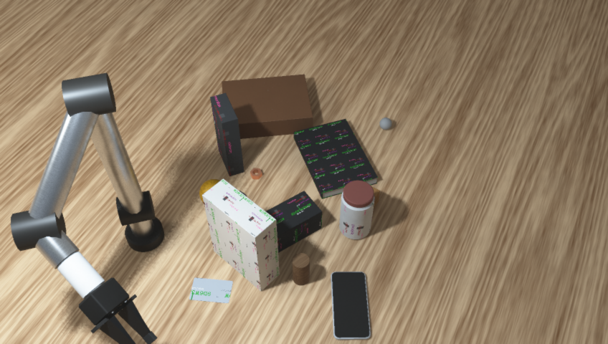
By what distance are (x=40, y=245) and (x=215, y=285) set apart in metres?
0.43

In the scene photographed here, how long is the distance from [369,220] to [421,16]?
2.835ft

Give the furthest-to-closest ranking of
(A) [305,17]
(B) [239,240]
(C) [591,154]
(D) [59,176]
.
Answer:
(A) [305,17], (C) [591,154], (B) [239,240], (D) [59,176]

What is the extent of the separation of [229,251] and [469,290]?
0.53 m

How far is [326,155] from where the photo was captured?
1.55 metres

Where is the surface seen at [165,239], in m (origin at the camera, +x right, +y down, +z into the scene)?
(-0.318, 0.155, 1.420)

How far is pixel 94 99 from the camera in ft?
3.19

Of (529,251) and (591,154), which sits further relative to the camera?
(591,154)

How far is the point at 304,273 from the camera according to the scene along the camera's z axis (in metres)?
1.31

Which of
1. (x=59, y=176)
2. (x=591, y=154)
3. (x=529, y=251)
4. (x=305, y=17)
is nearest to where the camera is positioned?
(x=59, y=176)

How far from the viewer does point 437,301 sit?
51.96 inches

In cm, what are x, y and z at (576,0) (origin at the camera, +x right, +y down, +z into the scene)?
(88.2, -55.7, 201.0)

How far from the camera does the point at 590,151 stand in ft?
5.22

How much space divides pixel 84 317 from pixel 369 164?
2.428 ft

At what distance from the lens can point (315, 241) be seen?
1.42 meters

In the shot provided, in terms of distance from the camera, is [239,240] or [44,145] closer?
[239,240]

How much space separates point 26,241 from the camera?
1.00m

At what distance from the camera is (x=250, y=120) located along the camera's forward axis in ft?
5.20

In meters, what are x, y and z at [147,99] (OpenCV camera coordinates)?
(-0.433, -0.199, 1.715)

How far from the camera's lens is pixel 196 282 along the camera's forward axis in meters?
1.35

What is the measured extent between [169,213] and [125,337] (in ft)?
1.63

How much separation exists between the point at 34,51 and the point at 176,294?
0.97 metres

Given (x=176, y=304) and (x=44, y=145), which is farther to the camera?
(x=44, y=145)
